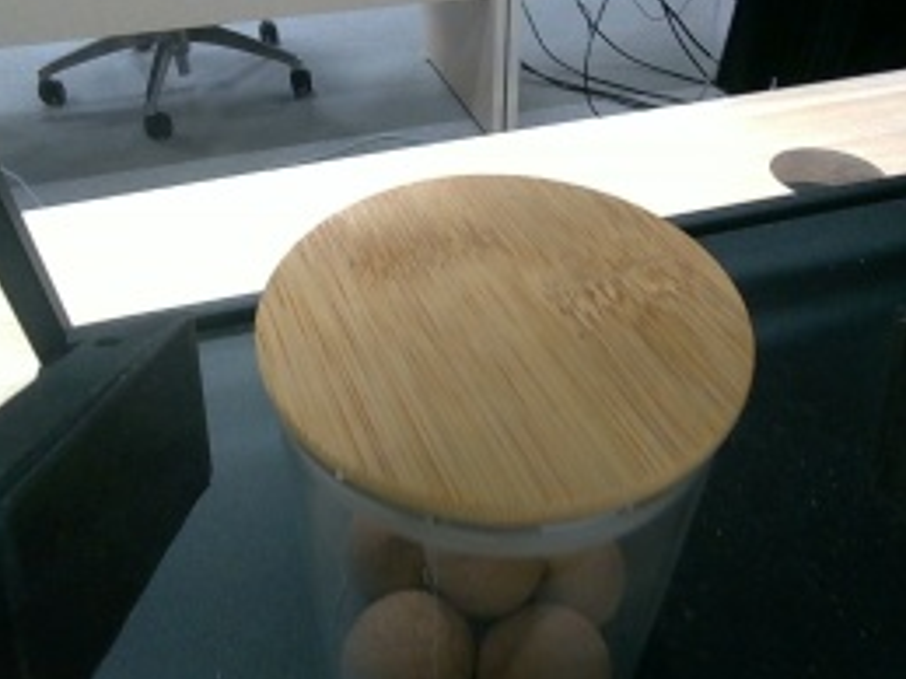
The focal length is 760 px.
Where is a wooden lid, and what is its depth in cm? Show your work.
Pixel: (508, 330)
Edges: (260, 351), (753, 351)
Apparent span = 753 - 260 = 493 px
Physical span ≈ 6.5 cm
Distance = focal length · physical span / apparent span = 760 · 6.5 / 493 = 10.0 cm
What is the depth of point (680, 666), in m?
0.153
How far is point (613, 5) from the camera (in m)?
2.177
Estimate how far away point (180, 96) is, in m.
1.895
